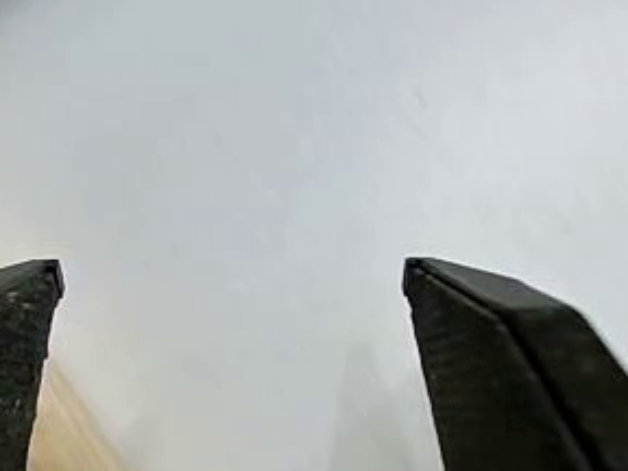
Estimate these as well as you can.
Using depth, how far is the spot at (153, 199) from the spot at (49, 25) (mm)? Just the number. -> 57
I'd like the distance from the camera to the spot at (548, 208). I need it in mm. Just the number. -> 121
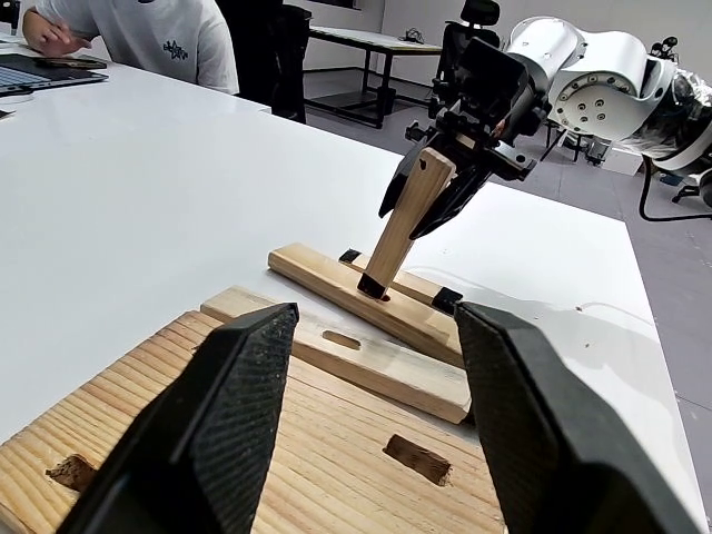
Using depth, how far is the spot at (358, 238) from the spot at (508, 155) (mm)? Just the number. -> 204
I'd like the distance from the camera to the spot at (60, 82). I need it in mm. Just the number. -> 681
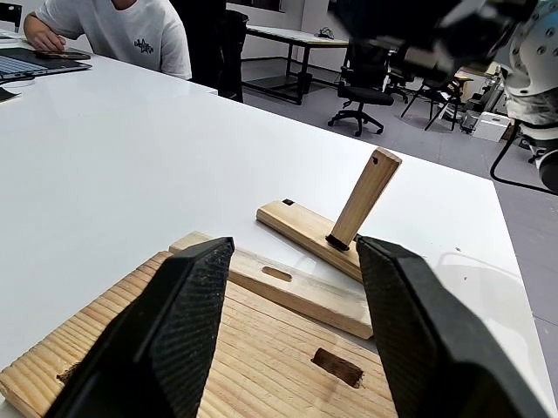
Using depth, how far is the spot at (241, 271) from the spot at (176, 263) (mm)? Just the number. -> 174
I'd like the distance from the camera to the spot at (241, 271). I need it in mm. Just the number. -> 241
